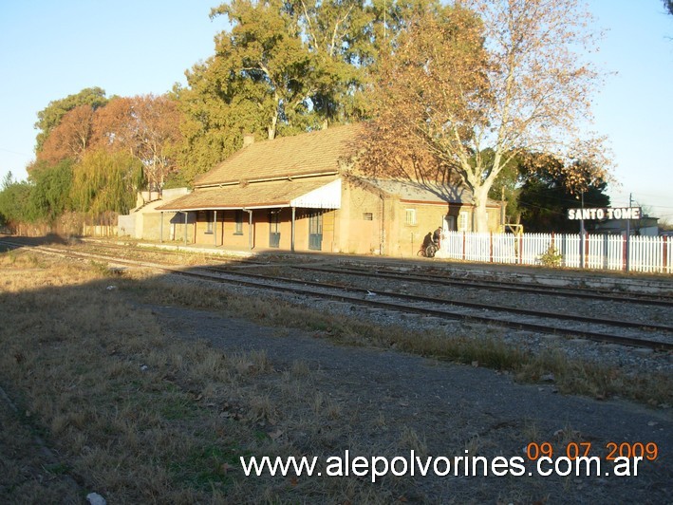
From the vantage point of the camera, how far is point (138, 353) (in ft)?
25.3

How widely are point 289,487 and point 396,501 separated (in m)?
0.72

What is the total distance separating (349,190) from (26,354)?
26.1 m

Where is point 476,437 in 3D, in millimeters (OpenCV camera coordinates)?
(1096, 1450, 4718)

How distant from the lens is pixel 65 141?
260ft

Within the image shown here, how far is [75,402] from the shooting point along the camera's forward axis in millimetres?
5600

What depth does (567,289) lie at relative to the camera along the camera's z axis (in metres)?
16.8

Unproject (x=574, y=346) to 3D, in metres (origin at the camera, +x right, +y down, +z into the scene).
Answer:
(3.41, 1.35, 8.61)

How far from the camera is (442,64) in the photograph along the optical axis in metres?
28.0

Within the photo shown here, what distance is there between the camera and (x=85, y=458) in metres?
4.29

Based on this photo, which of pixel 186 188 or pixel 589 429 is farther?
pixel 186 188

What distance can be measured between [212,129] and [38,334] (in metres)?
43.5

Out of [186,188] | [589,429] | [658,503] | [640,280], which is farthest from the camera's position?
[186,188]

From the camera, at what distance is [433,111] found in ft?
95.5

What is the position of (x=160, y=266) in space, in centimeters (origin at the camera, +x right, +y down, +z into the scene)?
(-668, 52, 2285)

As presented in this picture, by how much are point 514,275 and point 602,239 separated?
5.89 meters

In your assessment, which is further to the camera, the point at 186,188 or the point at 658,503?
the point at 186,188

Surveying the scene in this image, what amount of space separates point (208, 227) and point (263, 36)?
52.4ft

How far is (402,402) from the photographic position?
575cm

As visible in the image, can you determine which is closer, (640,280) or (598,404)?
(598,404)

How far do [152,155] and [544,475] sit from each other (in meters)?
71.3

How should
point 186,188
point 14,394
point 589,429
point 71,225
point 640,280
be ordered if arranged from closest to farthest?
point 589,429, point 14,394, point 640,280, point 186,188, point 71,225

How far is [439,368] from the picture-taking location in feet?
23.5
